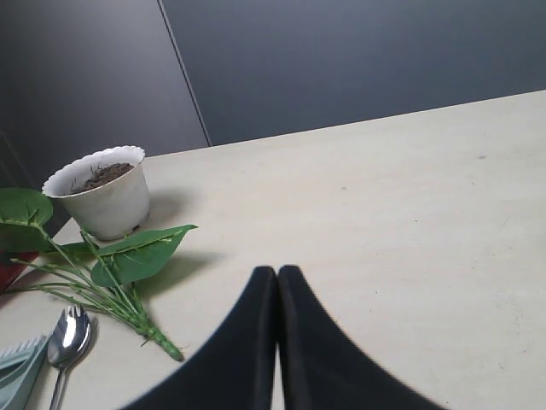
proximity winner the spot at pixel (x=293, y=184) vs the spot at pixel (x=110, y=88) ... the spot at pixel (x=293, y=184)
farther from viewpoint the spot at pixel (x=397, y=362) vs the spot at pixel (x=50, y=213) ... the spot at pixel (x=50, y=213)
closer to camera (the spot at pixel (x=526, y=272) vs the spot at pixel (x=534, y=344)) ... the spot at pixel (x=534, y=344)
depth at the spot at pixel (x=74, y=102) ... 1.144 m
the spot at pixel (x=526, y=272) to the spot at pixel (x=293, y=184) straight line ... 0.300 m
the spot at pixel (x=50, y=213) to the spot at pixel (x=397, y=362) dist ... 0.448 m
